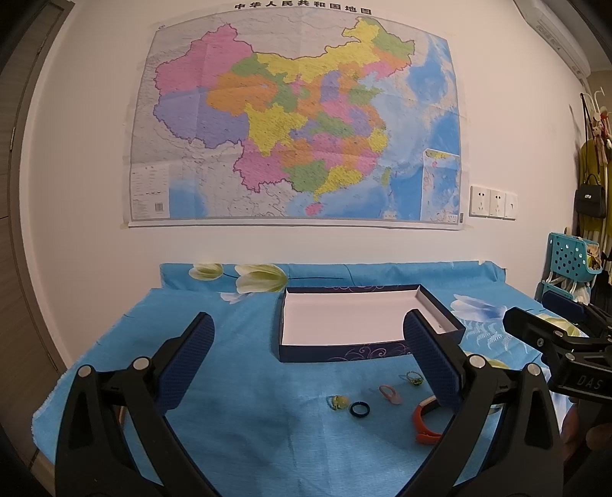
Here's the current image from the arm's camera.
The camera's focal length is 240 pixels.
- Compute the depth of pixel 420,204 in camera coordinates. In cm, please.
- 54.7cm from the camera.
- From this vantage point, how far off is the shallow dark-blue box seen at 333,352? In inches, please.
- The camera is 11.6in from the shallow dark-blue box seen at 333,352.
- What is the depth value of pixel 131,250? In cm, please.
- Roughly 52.5cm.
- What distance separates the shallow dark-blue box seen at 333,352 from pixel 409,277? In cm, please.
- About 35.5cm.
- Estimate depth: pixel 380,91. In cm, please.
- About 46.8cm from the camera.
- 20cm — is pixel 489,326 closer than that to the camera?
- No.
